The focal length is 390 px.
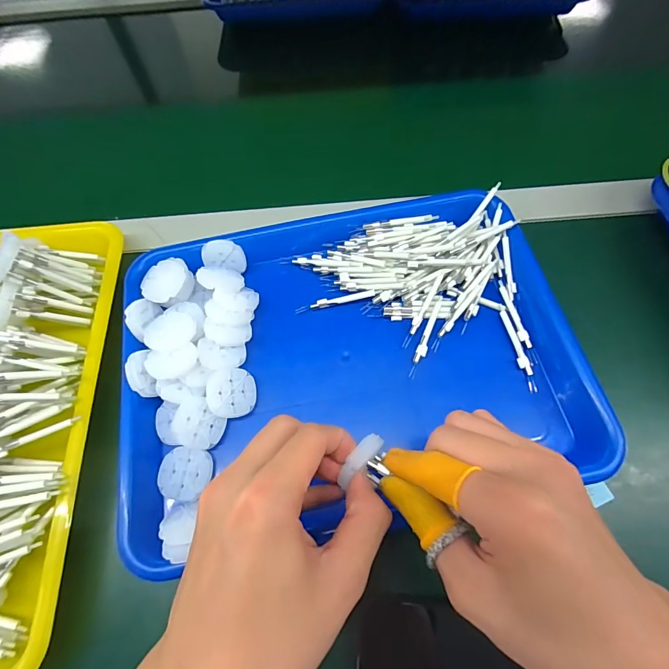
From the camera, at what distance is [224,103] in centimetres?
72.5

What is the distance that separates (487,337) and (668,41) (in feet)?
5.475

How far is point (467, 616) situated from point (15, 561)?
0.274 meters

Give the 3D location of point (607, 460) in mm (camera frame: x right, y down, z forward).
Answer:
(180, 83, 254)

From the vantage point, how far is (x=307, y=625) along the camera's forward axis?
0.162 metres

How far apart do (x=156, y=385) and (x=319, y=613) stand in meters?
0.184

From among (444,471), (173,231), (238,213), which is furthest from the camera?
(238,213)

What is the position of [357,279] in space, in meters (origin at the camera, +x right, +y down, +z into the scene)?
(0.019, -0.046, 0.323)

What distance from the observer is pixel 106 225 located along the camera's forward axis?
0.336 meters

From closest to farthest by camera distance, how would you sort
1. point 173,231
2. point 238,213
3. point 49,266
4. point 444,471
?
point 444,471
point 49,266
point 173,231
point 238,213

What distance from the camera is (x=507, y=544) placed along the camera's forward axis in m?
0.145

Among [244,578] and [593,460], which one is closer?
[244,578]

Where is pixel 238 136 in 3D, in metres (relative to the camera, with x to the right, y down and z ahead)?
(-0.192, -0.397, 0.771)

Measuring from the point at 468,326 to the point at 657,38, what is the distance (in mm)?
1695

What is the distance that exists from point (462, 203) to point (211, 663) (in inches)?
13.74

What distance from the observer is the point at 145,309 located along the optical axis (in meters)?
0.300

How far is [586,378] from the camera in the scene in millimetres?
275

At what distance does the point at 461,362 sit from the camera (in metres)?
0.301

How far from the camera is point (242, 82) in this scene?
2.005ft

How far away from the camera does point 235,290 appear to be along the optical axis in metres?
0.311

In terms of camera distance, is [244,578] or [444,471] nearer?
[244,578]

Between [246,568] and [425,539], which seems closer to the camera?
[246,568]

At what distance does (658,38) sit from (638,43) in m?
0.075
